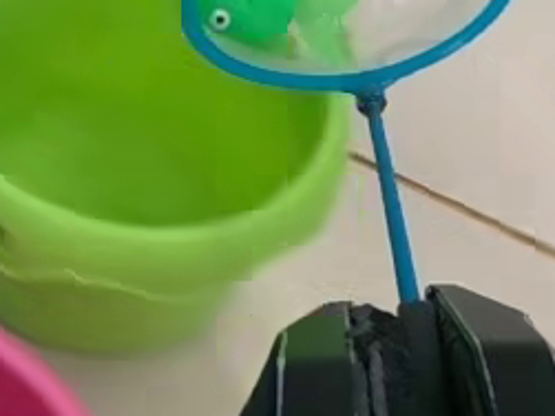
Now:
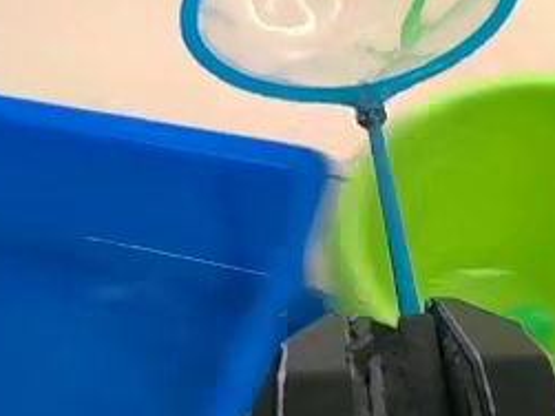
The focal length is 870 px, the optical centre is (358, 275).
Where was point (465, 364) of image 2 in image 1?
on the gripper
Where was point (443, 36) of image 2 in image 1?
moved
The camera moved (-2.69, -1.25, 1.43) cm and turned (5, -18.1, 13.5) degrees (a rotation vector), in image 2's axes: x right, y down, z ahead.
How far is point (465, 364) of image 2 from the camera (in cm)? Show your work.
Match in image 1: it moves with the camera, so can't triangulate
Estimated depth: about 7.5 cm
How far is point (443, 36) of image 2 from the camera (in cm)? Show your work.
Match in image 1: it moved, so can't triangulate
Estimated depth: about 18.6 cm
